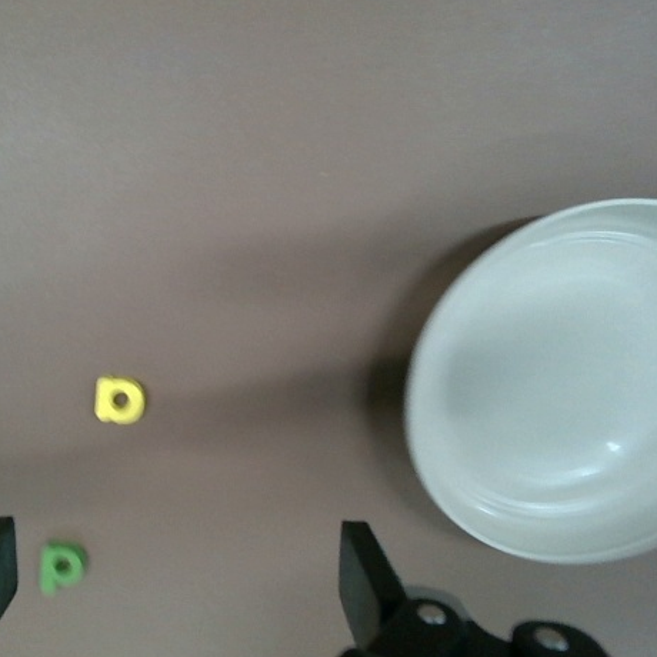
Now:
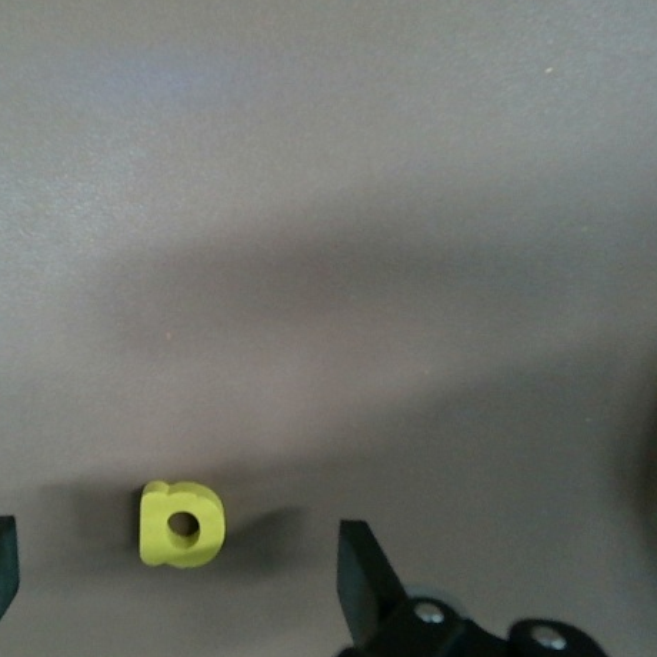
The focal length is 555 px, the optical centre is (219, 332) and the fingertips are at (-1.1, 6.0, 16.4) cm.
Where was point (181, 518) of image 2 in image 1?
[120, 395]
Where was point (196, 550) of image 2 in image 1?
[130, 414]
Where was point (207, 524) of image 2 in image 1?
[134, 399]
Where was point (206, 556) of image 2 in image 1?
[133, 417]
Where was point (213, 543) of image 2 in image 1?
[139, 409]
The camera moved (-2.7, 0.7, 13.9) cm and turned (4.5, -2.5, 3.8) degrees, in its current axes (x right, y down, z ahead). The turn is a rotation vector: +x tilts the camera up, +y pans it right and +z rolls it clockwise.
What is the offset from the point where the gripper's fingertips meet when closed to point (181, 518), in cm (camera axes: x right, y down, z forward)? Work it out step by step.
In image 1: (120, 395)
Lens distortion: small
Without the rotation = (120, 395) rotated by (-4.5, 2.5, -3.8) degrees = (150, 445)
Disparity in y = 445 - 518 = -73 px
Pixels from centre = 445 - 332 = 113 px
Depth = (focal length · move down - pixels from centre · move ahead) / disparity = (555 · 0.7 - 113 · 13.9) / (-73) = (388.5 - 1570.7) / (-73) = -1182.2 / (-73) = 16.2 cm
Right of the camera = (x - centre x) · depth / focal length = (181 - 219) · 16.2 / 555 = -1.1 cm
Down from the camera = (y - centre y) · depth / focal length = (518 - 332) · 16.2 / 555 = 5.4 cm
From the fingertips = (right, down, depth) - fingertips = (-1.1, 5.4, 16.2) - (-1.1, 6.0, 16.4) = (0.0, -0.6, -0.2) cm
Between the fingers? yes
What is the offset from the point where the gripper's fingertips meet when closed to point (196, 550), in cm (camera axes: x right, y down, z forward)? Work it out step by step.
In image 1: (130, 414)
Lens distortion: small
Without the rotation = (130, 414) rotated by (-4.5, 2.5, -3.8) degrees = (161, 464)
Disparity in y = 464 - 550 = -86 px
Pixels from centre = 464 - 332 = 132 px
Depth = (focal length · move down - pixels from centre · move ahead) / disparity = (555 · 0.7 - 132 · 13.9) / (-86) = (388.5 - 1834.8) / (-86) = -1446.3 / (-86) = 16.8 cm
Right of the camera = (x - centre x) · depth / focal length = (196 - 219) · 16.8 / 555 = -0.7 cm
Down from the camera = (y - centre y) · depth / focal length = (550 - 332) · 16.8 / 555 = 6.6 cm
From the fingertips = (right, down, depth) - fingertips = (-0.7, 6.6, 16.8) - (-1.1, 6.0, 16.4) = (0.4, 0.6, 0.4) cm
Between the fingers? yes
